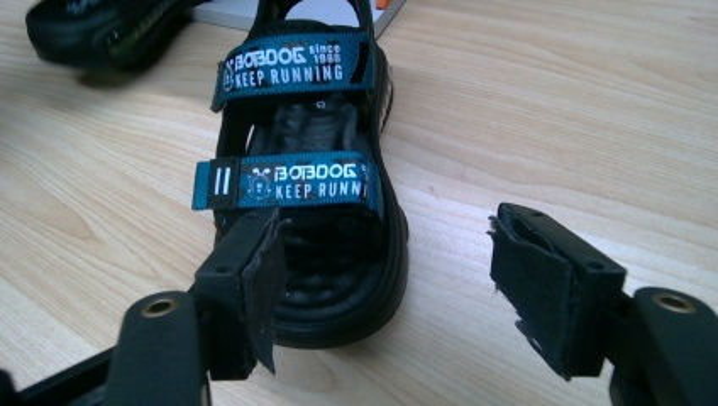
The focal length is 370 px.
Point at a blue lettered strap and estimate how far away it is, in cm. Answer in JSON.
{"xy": [288, 63], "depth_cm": 12.6}
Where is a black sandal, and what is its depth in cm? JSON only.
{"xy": [302, 93], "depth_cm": 13.1}
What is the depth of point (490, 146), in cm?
20.2
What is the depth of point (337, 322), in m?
0.122
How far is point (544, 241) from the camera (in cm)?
8.0
